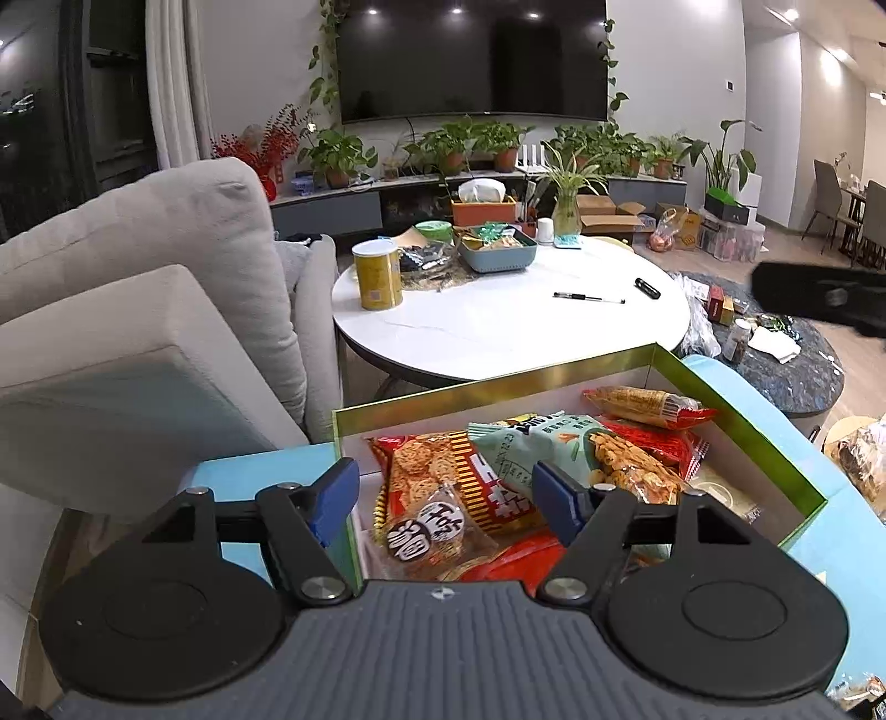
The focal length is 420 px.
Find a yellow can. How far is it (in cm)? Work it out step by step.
Pixel: (378, 275)
Edge pixels: (374, 239), (381, 310)
Span in pixels = sqrt((381 - 374)^2 + (310 - 239)^2) = 71 px
True span ≈ 13.6 cm
Depth = focal length * true span / span in pixels = 420 * 13.6 / 71 = 80.5 cm
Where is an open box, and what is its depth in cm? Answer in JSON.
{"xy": [738, 432], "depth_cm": 24.5}
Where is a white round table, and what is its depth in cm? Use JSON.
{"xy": [510, 327], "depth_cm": 69.2}
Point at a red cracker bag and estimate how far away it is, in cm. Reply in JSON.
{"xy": [437, 471], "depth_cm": 26.3}
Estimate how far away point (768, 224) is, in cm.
304.5
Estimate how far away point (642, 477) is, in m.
0.179
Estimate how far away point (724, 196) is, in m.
2.030
